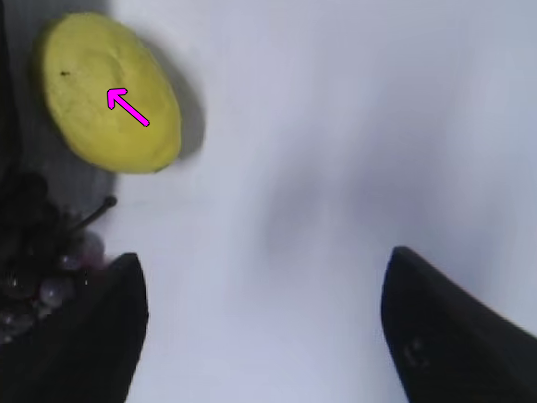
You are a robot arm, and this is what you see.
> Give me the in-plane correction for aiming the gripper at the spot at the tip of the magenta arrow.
6 centimetres to the left / 3 centimetres up.
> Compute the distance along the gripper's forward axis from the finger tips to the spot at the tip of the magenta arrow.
10 centimetres.
